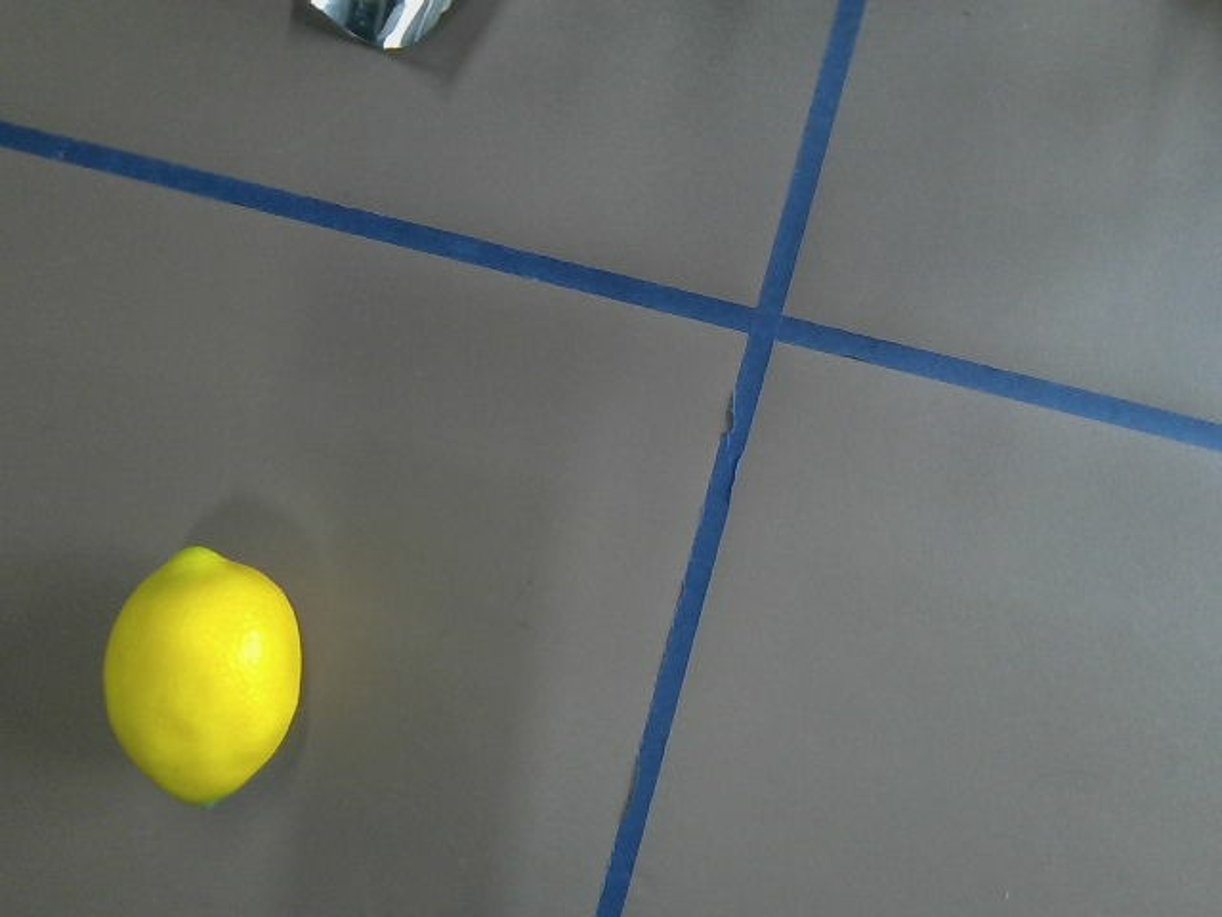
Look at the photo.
**Question:** 2in: is the bright yellow oval lemon wider than that? Return a boolean.
**Answer:** true

**Question:** What's the camera depth reading for the bright yellow oval lemon in inches?
**Answer:** 11.7in

